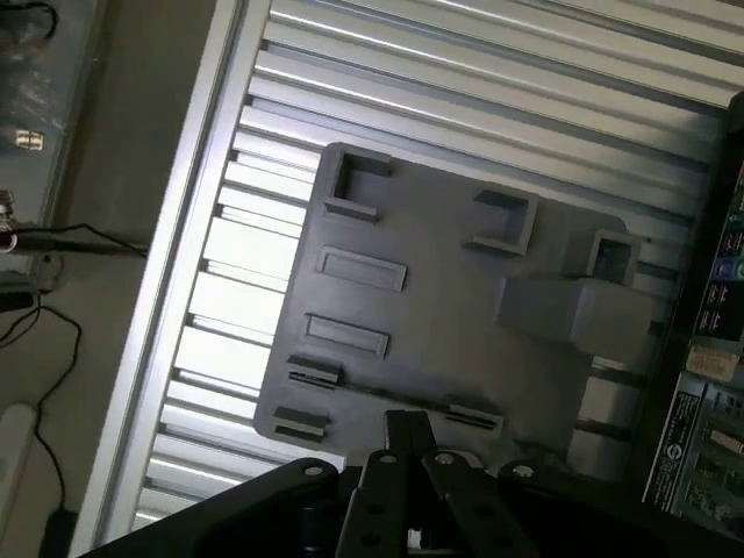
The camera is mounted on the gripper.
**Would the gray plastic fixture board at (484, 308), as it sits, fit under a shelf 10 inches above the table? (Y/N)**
Y.

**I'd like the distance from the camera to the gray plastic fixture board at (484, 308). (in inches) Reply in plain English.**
In camera coordinates, the gray plastic fixture board at (484, 308) has a depth of 12.3 inches.

